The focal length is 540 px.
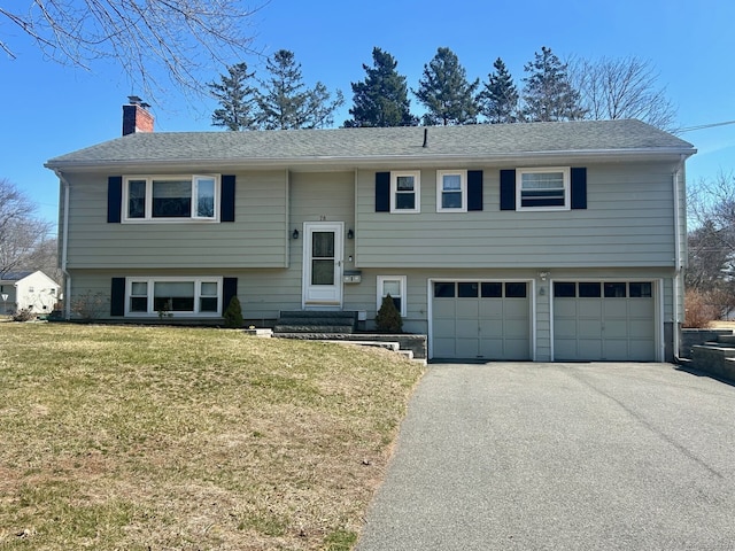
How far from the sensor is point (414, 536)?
3.61m

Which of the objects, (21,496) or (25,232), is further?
(25,232)

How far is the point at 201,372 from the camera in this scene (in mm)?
7250

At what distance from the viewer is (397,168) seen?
1367 centimetres

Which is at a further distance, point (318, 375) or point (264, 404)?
point (318, 375)

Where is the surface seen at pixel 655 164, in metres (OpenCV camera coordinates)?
(7.00, -2.70, 13.16)

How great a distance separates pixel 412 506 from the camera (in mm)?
4113

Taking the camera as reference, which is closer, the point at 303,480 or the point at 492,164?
the point at 303,480

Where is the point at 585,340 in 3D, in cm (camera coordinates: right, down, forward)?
(553, 165, 1376)

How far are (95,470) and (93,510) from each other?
31.5 inches

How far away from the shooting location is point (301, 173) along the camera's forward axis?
46.8 ft

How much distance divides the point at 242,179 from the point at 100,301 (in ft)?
16.5

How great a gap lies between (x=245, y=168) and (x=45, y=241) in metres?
47.3

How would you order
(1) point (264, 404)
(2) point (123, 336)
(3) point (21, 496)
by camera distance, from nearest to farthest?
(3) point (21, 496) < (1) point (264, 404) < (2) point (123, 336)

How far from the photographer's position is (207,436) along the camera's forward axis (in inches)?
206

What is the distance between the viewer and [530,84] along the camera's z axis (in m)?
32.8

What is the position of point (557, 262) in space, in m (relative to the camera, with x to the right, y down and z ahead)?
(4.65, -0.32, 13.25)

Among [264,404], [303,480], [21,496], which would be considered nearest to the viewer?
[21,496]

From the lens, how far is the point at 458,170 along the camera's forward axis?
13.7 meters

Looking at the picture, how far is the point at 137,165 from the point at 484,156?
873 cm

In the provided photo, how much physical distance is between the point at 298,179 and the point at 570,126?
26.8 ft

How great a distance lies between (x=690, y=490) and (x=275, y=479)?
11.3ft

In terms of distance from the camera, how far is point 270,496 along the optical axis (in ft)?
13.2
